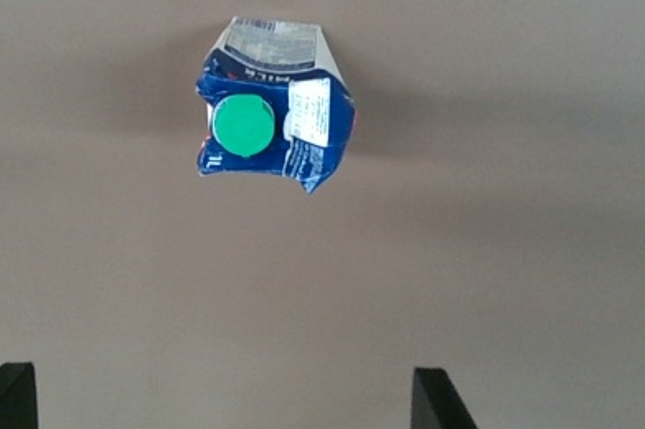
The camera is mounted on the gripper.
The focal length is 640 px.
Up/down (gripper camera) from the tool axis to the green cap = Up
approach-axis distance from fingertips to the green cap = 0.177 m
